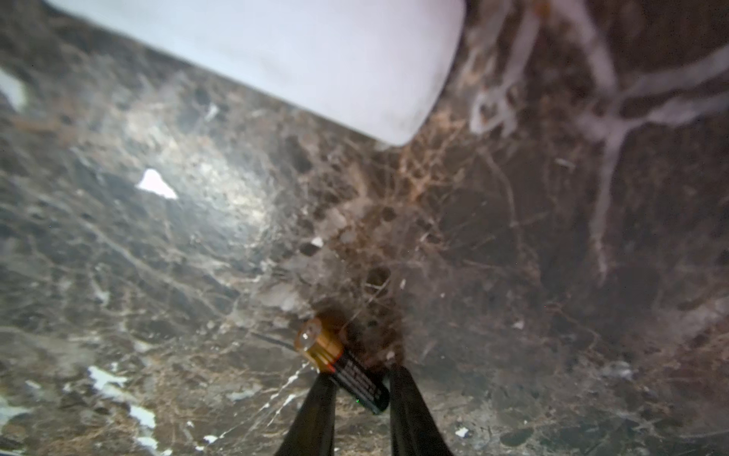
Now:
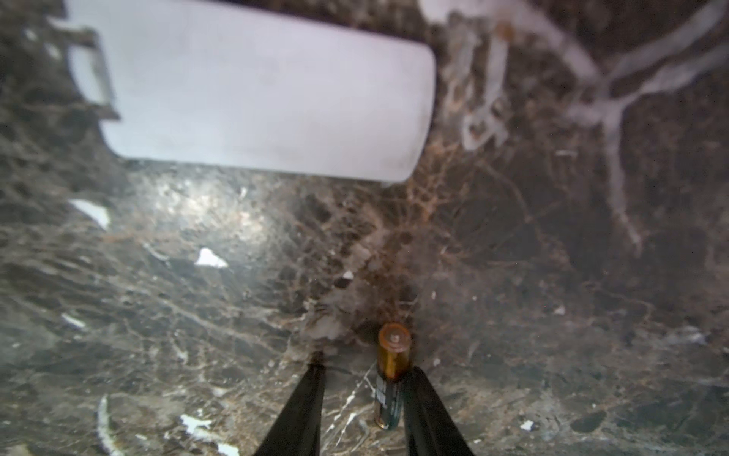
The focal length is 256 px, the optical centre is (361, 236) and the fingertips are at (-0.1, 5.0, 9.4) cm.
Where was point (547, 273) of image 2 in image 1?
[517, 284]
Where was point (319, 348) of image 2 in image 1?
[269, 317]
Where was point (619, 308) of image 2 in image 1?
[571, 333]
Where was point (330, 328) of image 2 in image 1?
[286, 297]
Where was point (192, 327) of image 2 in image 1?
[120, 264]
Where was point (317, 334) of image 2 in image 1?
[270, 302]
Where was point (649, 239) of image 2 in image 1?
[614, 271]
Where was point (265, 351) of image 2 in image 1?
[205, 310]
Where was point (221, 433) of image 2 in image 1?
[137, 394]
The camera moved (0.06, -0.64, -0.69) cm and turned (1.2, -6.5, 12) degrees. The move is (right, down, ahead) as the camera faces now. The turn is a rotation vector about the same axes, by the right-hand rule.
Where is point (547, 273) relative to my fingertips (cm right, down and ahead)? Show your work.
Same point in image 1: (517, 284)
Lens distortion: small
With the camera's turn undone = (517, 284) rotated by (-1.2, 6.5, -12) degrees = (568, 254)
Shift in x = 568 - 547 = 21 px
Pixels from centre = 568 - 361 = 207 px
Depth = (focal length × move right - pixels from centre × move ahead) / shift = (256 × 0.06 - 207 × (-0.69)) / 21 = (15.36 - (-142.83)) / 21 = 158.19 / 21 = 7.5 cm
Right of the camera = (x - centre x) × depth / focal length = (547 - 361) × 7.5 / 256 = 5.4 cm
Down from the camera = (y - centre y) × depth / focal length = (273 - 236) × 7.5 / 256 = 1.1 cm
From the fingertips = (right, down, depth) - fingertips = (5.4, 1.1, 7.5) - (-0.1, 5.0, 9.4) = (5.5, -3.9, -1.9) cm
Between the fingers? no
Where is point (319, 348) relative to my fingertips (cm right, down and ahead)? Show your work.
Same point in image 1: (269, 317)
Lens distortion: small, but non-square pixels can throw off triangulation
Estimated depth ≈ 8.9 cm
Right of the camera ≈ -1.5 cm
Down from the camera ≈ 3.6 cm
From the fingertips = (right, down, depth) - fingertips = (-1.5, 3.6, 8.9) - (-0.1, 5.0, 9.4) = (-1.4, -1.4, -0.5) cm
Between the fingers? maybe
